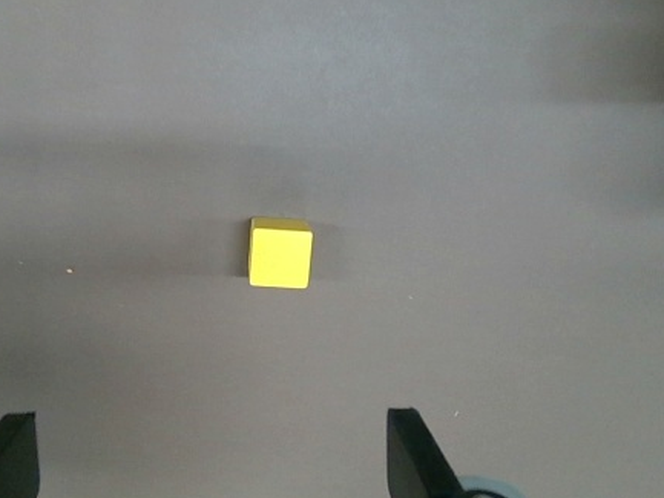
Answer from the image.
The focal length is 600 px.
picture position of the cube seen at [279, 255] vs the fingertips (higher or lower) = higher
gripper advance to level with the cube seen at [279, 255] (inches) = 12.8
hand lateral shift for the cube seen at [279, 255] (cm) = right by 3.7
